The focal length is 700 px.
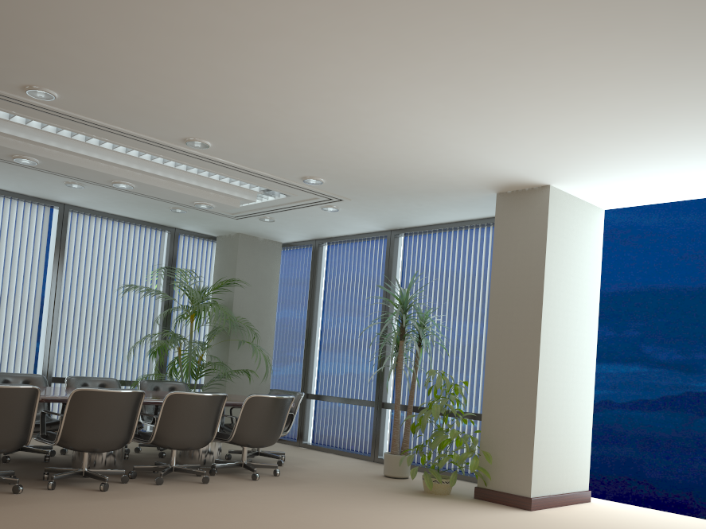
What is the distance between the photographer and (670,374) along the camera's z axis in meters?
29.7

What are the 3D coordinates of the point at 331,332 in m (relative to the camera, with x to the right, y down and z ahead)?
(-0.31, 0.97, 10.03)

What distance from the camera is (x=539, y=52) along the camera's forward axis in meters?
4.12

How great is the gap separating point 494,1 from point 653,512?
5.26 m

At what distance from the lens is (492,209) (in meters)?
7.81

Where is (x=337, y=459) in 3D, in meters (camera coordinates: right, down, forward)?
(-0.20, 2.52, 8.88)

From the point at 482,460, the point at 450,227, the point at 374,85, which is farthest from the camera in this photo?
the point at 450,227

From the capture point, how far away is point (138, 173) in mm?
7069

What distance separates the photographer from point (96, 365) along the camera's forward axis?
31.2ft

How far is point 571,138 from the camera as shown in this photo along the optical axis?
545 cm

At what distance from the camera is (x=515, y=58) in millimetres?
4221

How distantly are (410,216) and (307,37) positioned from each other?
4454mm

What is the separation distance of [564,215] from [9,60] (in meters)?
4.87

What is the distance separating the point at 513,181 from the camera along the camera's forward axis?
22.0ft

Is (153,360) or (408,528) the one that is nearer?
(408,528)

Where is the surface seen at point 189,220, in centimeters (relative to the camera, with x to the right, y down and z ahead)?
(-226, -59, 977)

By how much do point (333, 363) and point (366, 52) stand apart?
6.17 meters

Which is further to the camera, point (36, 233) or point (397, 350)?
point (36, 233)

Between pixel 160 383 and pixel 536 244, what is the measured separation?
4786 millimetres

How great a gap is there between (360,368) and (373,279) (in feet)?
4.04

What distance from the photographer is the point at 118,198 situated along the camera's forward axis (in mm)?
8734

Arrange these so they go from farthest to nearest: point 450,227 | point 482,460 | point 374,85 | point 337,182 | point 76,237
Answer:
point 76,237
point 450,227
point 337,182
point 482,460
point 374,85
